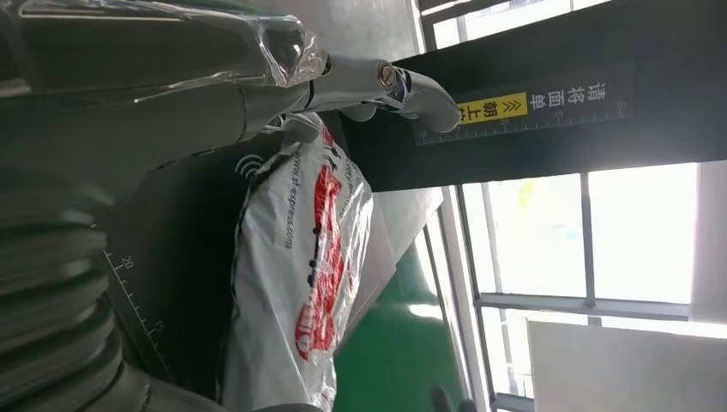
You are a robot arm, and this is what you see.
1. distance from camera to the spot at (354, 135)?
About 41 cm.
